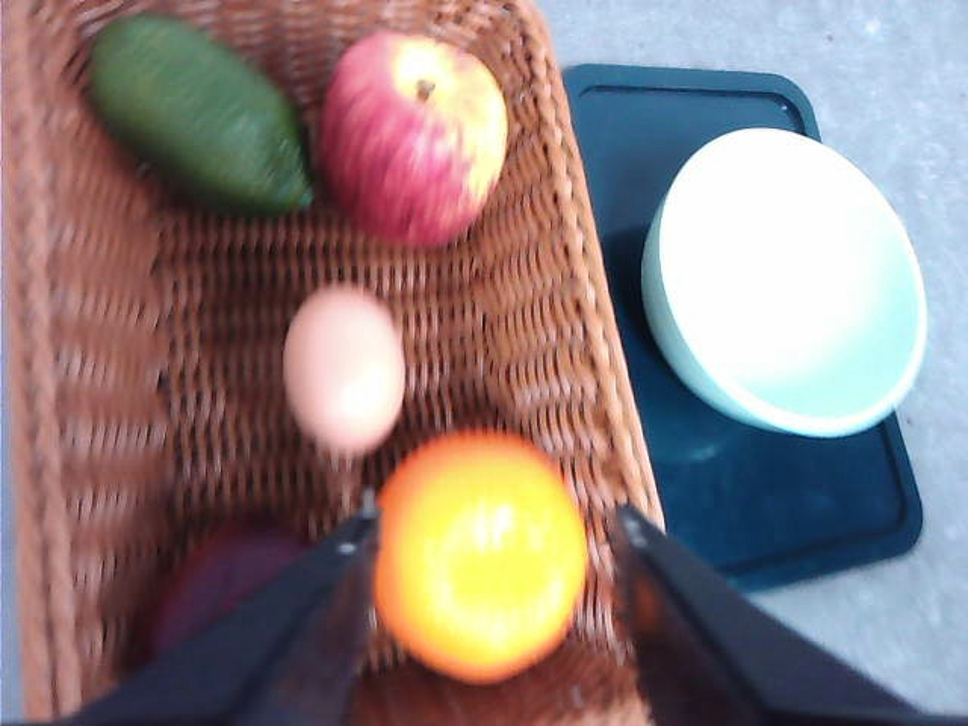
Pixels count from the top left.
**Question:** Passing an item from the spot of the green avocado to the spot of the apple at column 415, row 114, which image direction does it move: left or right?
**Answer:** right

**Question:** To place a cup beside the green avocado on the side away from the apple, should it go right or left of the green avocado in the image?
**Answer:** left

